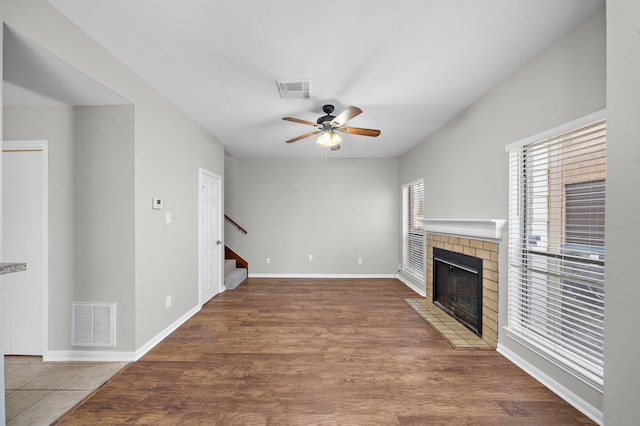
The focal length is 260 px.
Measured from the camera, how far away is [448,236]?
3.54 m

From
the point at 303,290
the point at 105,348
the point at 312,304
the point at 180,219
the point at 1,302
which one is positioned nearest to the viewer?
the point at 1,302

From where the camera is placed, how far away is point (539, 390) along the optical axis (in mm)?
1992

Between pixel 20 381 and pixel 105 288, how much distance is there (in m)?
0.86

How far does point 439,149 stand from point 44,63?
4156 mm

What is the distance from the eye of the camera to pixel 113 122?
7.79 feet

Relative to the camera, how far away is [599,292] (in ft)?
5.56

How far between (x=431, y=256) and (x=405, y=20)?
325cm

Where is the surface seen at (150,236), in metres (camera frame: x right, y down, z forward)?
(-1.68, 0.23, 2.59)

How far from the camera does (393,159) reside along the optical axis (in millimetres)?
5715

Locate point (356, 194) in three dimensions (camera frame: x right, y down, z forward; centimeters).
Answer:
(79, -40, 569)

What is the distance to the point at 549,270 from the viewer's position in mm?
2062

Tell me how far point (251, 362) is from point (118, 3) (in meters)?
2.82

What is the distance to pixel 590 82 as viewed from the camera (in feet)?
5.58

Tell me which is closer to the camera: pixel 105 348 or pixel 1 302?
pixel 1 302

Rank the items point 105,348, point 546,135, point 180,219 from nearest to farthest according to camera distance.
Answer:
point 546,135, point 105,348, point 180,219

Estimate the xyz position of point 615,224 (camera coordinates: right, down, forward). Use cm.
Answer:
(111, 4, 98)

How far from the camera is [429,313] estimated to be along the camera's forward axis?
3533 millimetres

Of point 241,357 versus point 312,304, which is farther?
point 312,304

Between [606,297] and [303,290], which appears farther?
[303,290]

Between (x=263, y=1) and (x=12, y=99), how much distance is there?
2.41 metres

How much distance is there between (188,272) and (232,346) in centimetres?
124

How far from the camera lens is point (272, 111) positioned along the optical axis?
314 centimetres
